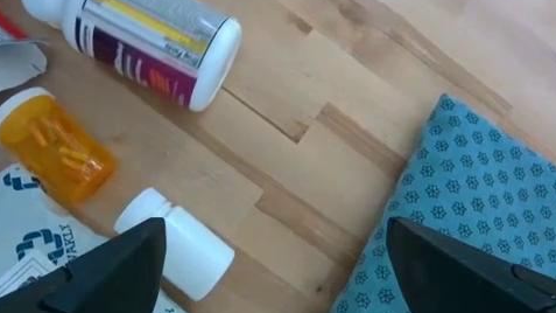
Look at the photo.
Tell me the distance between the camera and the orange pill vial at pixel <53, 134>. -> 229 mm
How much distance lies between the small white bottle at pixel <175, 243> and pixel <391, 245>, point to point? -> 149 mm
Straight-line distance, the orange pill vial at pixel <53, 134> to pixel <492, 42>? -> 357 mm
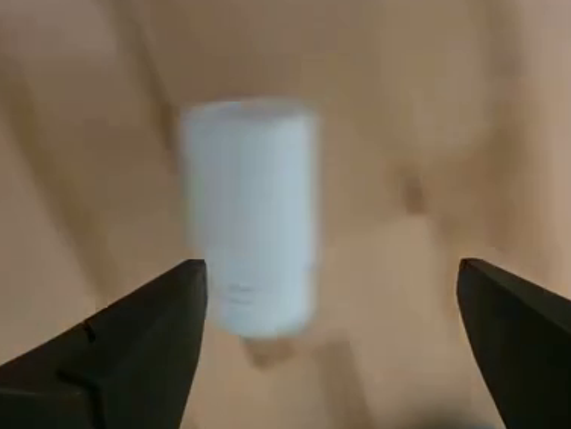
Tell me the distance between the camera and the small white bottle at pixel <252, 216>. -> 155 mm
How much distance lies between pixel <458, 214> and the small white bottle at pixel <252, 216>, point to point? -> 102 mm
Straight-line distance, pixel <321, 131> to pixel <408, 175>? -> 42 mm
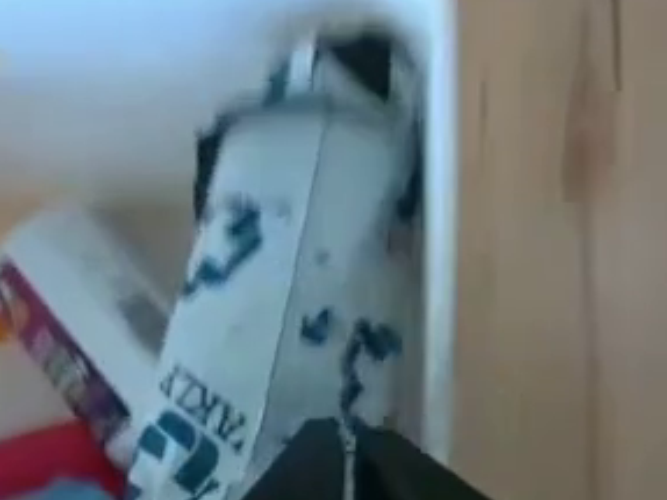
Tell me the distance between the camera and pixel <607, 475>. -> 319 mm
How much distance lies between pixel <605, 433> and pixel <561, 336>, point to point? -> 45 mm
Straight-line distance, pixel <572, 356> to pixel <621, 263>? -> 46 mm
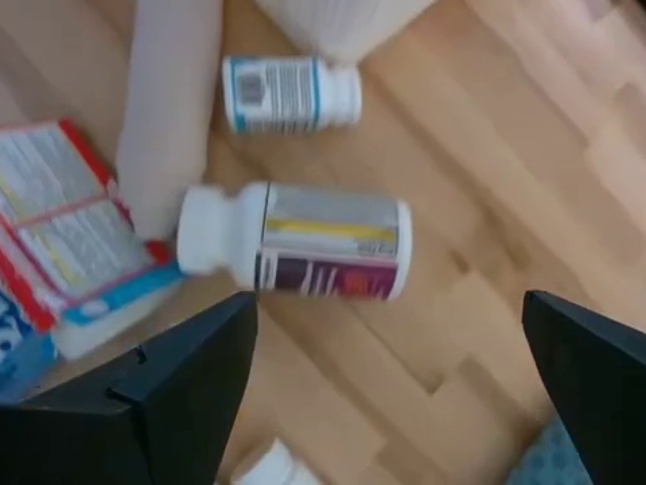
Tell me the distance between the camera and the white pill bottle at pixel <296, 243>. -> 241 mm
How much distance lies between pixel <392, 88> and the white pill bottle at pixel <296, 243>, point to point? -> 156 mm
Straight-line distance, pixel <77, 257> to pixel <399, 385>? -> 216 mm
